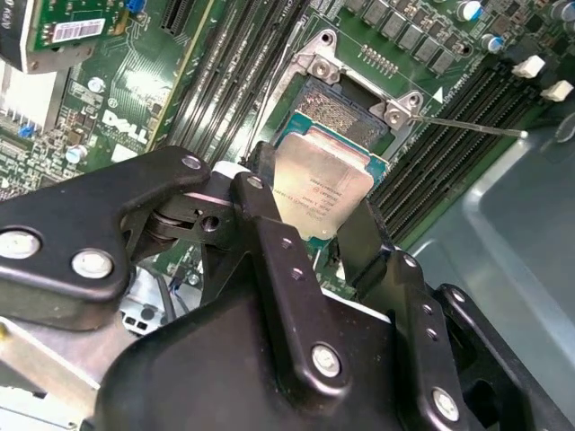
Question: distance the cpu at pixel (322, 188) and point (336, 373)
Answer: Around 9.4 cm, point to point.

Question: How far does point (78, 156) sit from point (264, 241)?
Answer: That's roughly 17.3 cm.

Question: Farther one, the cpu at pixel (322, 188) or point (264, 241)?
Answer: The cpu at pixel (322, 188), it's more distant.

